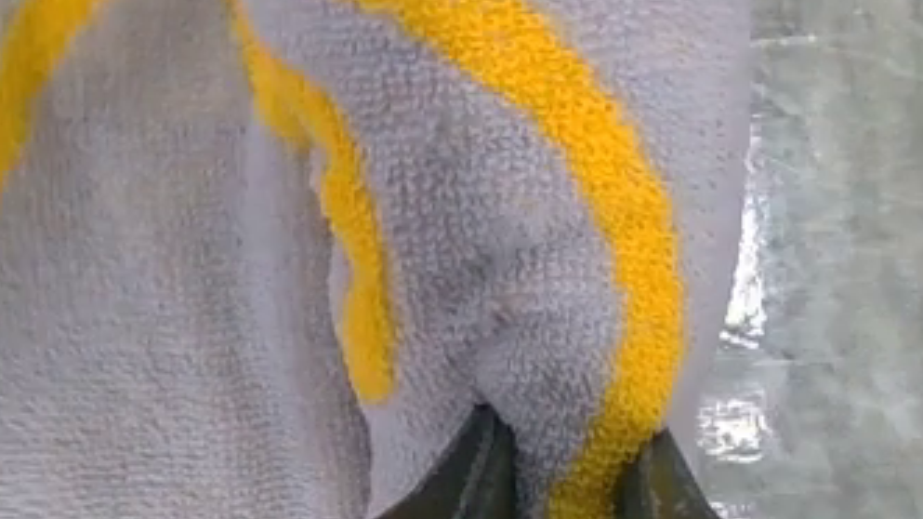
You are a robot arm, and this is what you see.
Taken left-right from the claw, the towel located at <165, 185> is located 2.2 inches to the left.
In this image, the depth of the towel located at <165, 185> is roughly 5.8 inches.
